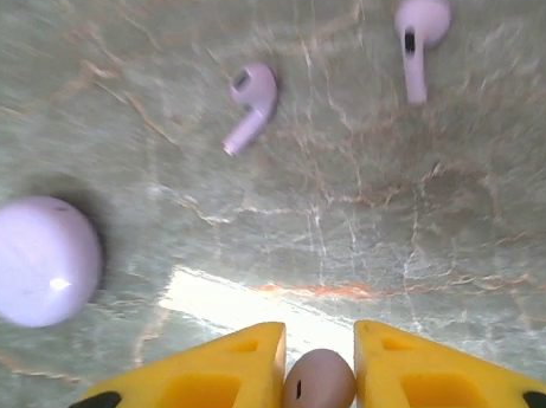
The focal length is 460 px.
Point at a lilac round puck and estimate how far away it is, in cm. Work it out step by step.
Position in the image: (36, 260)
Endpoints: (23, 197), (51, 324)
Size in the image = sqrt((51 - 23)^2 + (324 - 197)^2) = 130 px
Real size ≈ 4.8 cm
Depth = focal length * real size / size in the image = 460 * 4.8 / 130 = 17.0 cm
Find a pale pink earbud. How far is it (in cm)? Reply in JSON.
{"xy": [318, 390], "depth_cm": 8.4}
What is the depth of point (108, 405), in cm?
6.0
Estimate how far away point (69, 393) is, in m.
0.190
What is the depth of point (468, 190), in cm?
14.9
